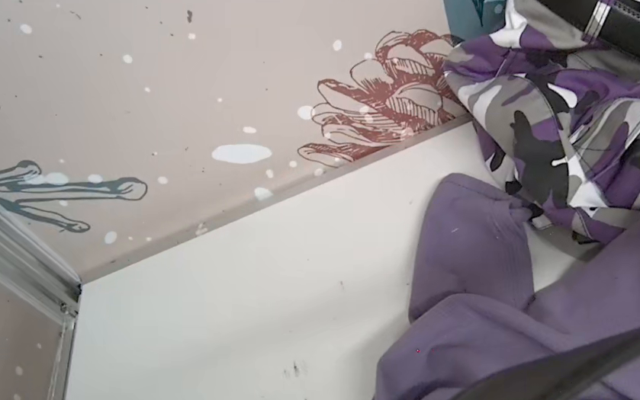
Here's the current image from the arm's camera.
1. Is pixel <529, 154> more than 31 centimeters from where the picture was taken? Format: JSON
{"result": true}
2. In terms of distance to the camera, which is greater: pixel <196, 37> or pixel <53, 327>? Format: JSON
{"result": "pixel <53, 327>"}
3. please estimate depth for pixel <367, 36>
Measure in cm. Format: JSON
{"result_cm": 59}
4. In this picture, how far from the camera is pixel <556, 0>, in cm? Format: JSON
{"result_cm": 45}
